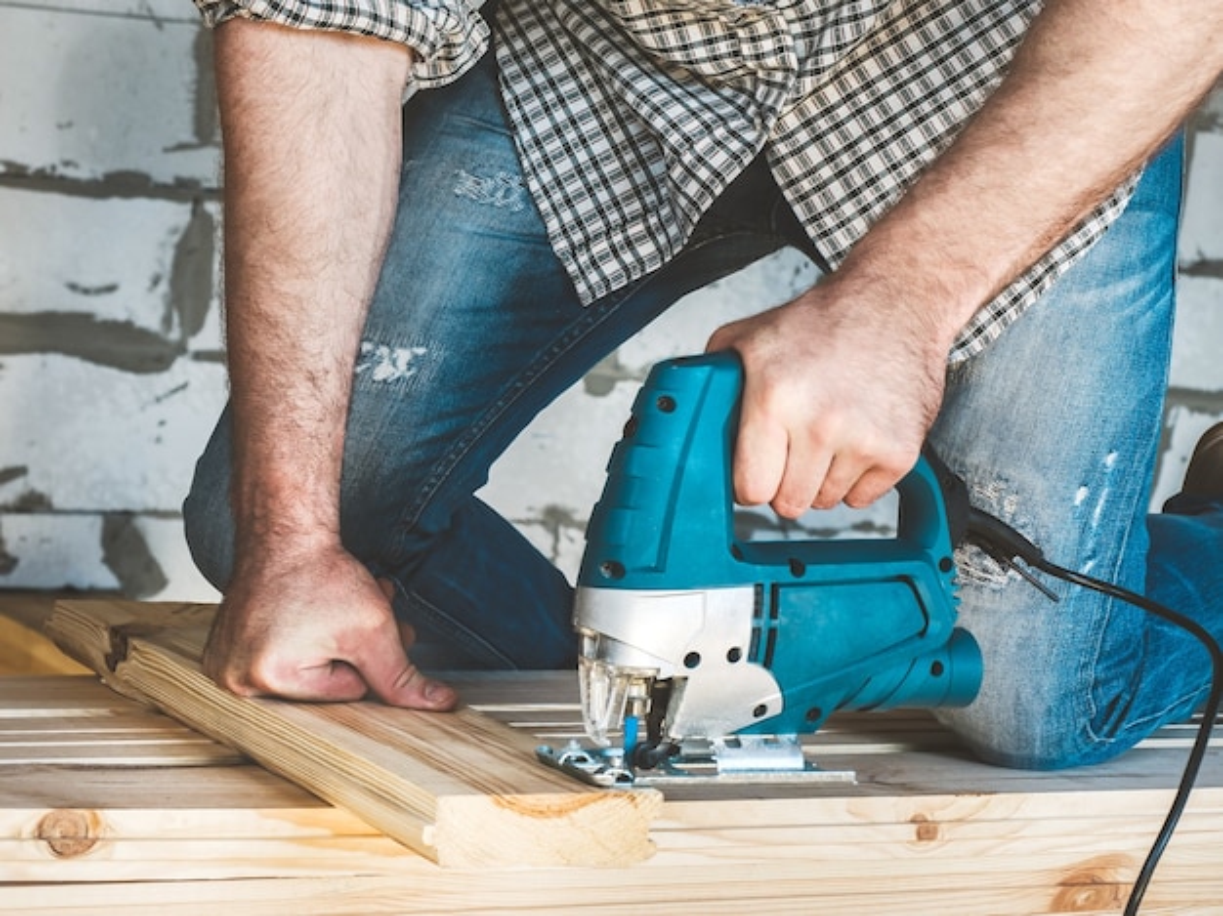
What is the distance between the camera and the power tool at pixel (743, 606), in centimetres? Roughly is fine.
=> It's about 125 centimetres away.
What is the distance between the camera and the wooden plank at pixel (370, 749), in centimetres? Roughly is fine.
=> It's about 126 centimetres away.
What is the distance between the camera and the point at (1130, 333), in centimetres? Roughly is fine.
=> It's about 152 centimetres away.
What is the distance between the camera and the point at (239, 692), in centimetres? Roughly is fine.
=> It's about 136 centimetres away.
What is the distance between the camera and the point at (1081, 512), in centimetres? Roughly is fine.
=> It's about 152 centimetres away.
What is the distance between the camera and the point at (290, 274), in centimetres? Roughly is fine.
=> It's about 146 centimetres away.
